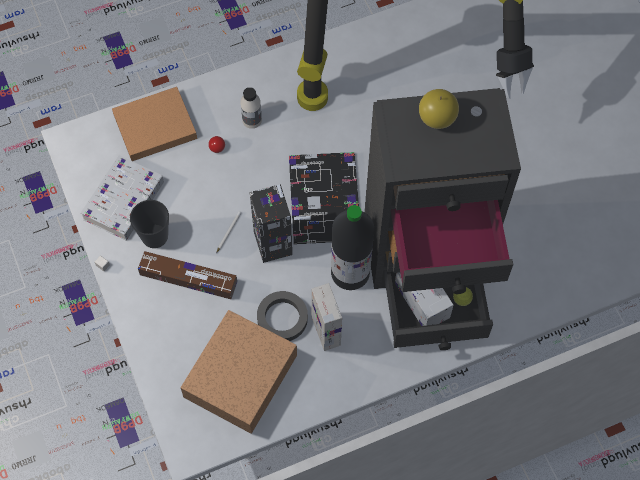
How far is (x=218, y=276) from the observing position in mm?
2702

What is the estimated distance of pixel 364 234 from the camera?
250.9 centimetres

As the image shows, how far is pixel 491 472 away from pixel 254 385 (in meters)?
0.94

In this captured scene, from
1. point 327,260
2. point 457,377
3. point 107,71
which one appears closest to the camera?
point 327,260

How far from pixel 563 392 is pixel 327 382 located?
53.2 cm

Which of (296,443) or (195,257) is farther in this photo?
(296,443)

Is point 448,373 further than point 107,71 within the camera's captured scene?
No

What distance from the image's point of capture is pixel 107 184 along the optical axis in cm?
280.3

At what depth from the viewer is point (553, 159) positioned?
9.424ft

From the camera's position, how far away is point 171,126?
2.87 m

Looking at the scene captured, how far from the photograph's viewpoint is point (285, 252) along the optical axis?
2.74 metres

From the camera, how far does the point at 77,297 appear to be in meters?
3.49

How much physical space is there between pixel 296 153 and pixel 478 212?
58.2 cm

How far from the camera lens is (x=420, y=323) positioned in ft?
8.77

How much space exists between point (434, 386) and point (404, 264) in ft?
3.65

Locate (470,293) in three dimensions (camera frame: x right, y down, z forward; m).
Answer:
(0.330, 0.117, 2.669)

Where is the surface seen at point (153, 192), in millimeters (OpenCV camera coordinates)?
(-384, -110, 2808)
